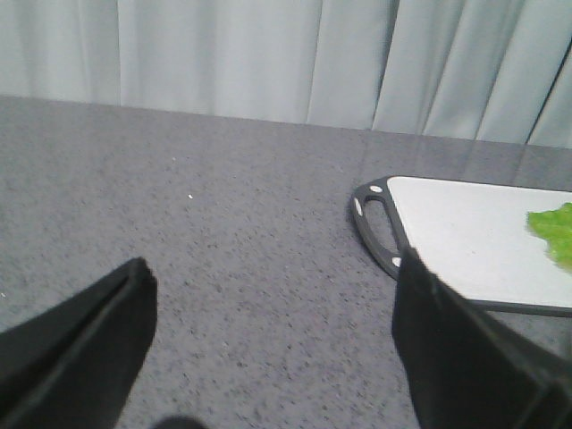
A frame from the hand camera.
[INFO] handle position in the image: (375, 223)
[INFO] the spot at (340, 301) camera depth: 0.389 metres.
